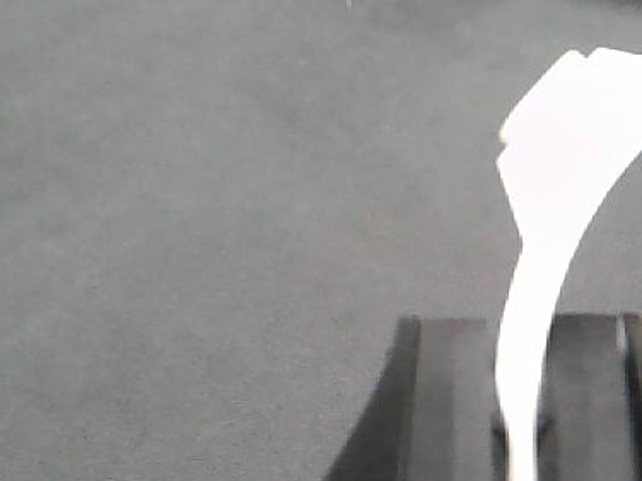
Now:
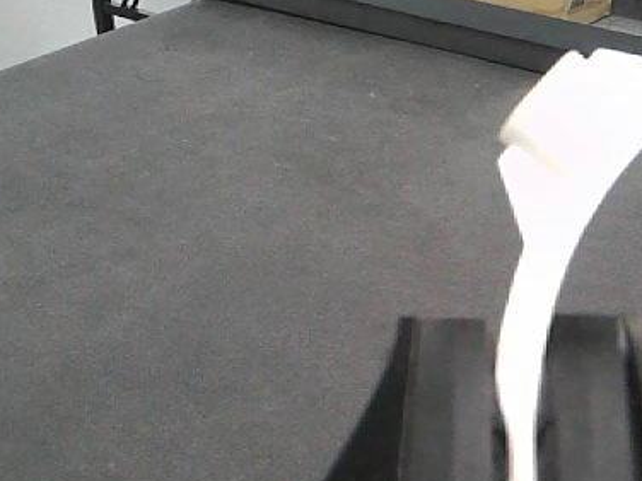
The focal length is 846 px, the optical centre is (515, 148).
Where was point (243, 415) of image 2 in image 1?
[182, 445]
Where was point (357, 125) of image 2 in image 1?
[330, 43]
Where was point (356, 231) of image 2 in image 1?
[323, 187]
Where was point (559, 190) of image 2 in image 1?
moved
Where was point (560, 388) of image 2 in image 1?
on the gripper
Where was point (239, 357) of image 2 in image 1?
[181, 364]
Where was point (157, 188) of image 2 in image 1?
[96, 134]
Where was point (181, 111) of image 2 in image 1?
[128, 29]
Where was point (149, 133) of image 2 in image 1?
[89, 60]
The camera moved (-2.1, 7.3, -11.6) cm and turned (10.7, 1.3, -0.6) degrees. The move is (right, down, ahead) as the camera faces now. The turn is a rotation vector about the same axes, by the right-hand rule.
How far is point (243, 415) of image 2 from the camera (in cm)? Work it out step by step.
In image 1: (182, 445)
Lens distortion: small
With the camera's turn undone = (182, 445) rotated by (-10.7, -1.3, 0.6) degrees = (124, 637)
Shift in y = 637 - 415 = 222 px
Pixels from centre = 637 - 148 = 489 px
Depth = (focal length · move down - pixels from centre · move ahead) / shift = (846 · 7.3 - 489 · (-11.6)) / 222 = (6175.8 - (-5672.4)) / 222 = 11848.2 / 222 = 53.4 cm
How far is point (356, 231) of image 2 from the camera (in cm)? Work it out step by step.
In image 1: (323, 187)
Lens distortion: small
With the camera's turn undone = (323, 187) rotated by (-10.7, -1.3, 0.6) degrees = (296, 347)
Shift in y = 347 - 231 = 116 px
Pixels from centre = 347 - 148 = 199 px
Depth = (focal length · move down - pixels from centre · move ahead) / shift = (846 · 7.3 - 199 · (-11.6)) / 116 = (6175.8 - (-2308.4)) / 116 = 8484.2 / 116 = 73.1 cm
